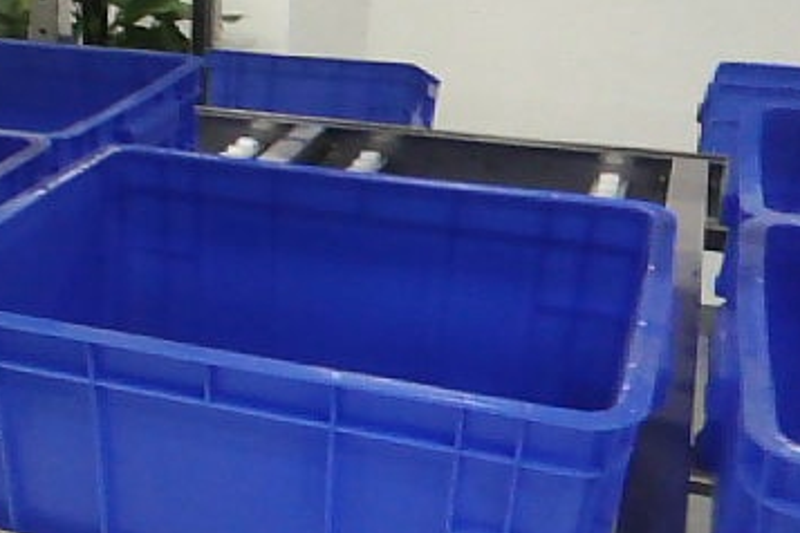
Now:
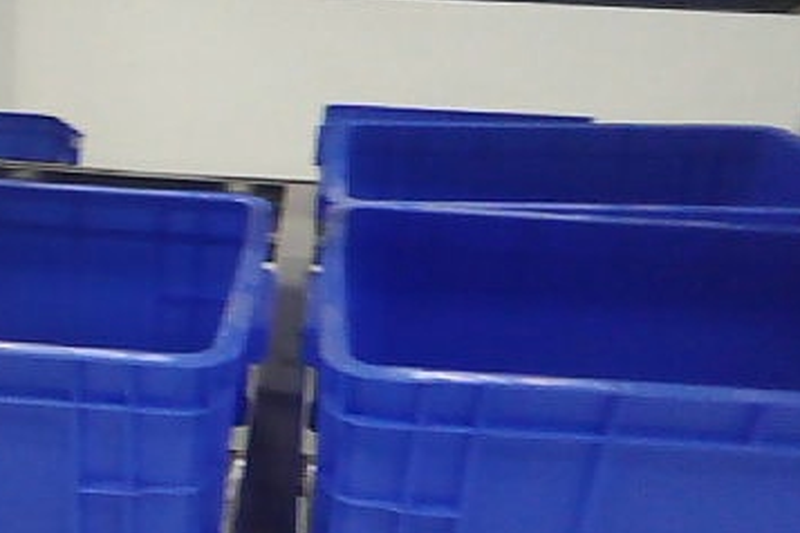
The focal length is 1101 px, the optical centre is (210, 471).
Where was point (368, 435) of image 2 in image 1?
[792, 524]
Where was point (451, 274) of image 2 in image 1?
out of view
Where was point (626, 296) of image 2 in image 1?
out of view
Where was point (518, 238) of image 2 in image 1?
out of view
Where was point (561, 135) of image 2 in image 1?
out of view
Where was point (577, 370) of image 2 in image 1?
out of view
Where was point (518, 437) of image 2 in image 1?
out of view
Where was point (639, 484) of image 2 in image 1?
out of view
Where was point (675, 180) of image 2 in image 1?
out of view
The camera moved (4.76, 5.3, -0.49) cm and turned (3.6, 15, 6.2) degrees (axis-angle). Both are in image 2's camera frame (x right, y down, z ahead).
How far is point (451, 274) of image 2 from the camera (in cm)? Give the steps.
Same point in image 1: out of view, so can't triangulate
Estimated depth ≈ 82.5 cm
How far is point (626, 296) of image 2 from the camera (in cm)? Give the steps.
Same point in image 1: out of view, so can't triangulate
Estimated depth ≈ 82.2 cm
